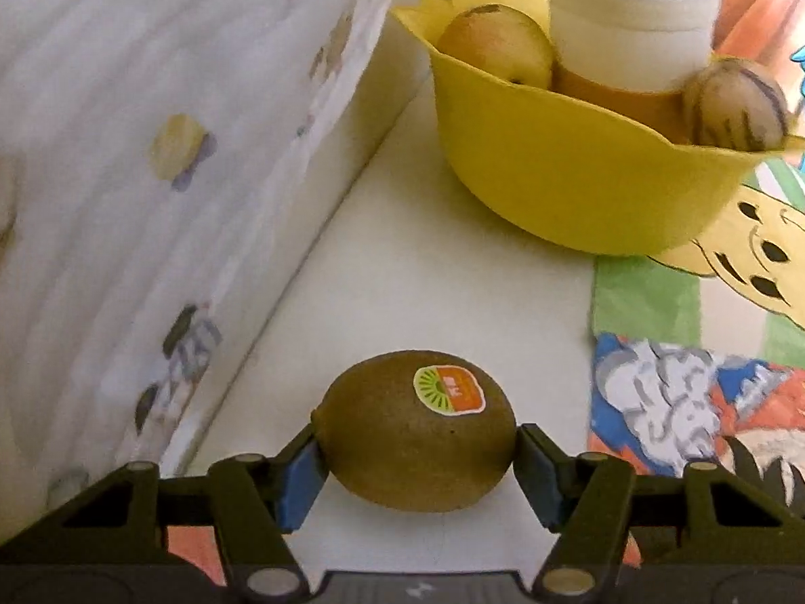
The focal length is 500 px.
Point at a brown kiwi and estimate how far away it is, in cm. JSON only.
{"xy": [415, 430], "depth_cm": 12.4}
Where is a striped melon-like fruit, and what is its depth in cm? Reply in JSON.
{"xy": [736, 108], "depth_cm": 15.5}
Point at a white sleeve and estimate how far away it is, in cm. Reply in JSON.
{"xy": [633, 20], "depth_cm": 16.0}
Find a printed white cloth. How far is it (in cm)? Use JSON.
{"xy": [77, 148], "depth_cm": 6.7}
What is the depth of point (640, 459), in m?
0.179
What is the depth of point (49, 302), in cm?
6.8
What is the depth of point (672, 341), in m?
0.213
